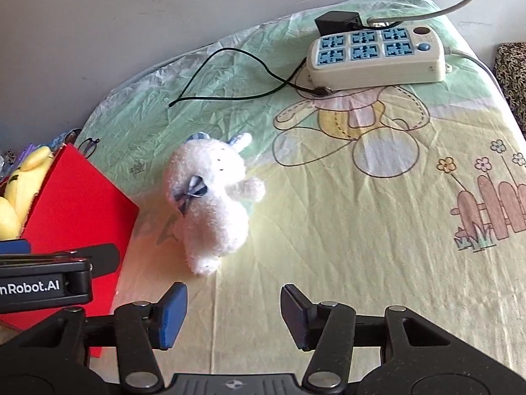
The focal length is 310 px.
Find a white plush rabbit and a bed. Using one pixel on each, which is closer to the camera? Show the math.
White plush rabbit: pixel (211, 205), depth ~ 25.7 cm
Bed: pixel (382, 255), depth ~ 21.8 cm
Compare the depths: 21.8 < 25.7
Answer: bed
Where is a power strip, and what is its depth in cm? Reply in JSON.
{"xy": [378, 52], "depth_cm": 29.5}
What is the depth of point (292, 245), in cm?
26.1
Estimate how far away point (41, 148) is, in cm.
26.1
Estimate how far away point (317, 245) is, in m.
0.249
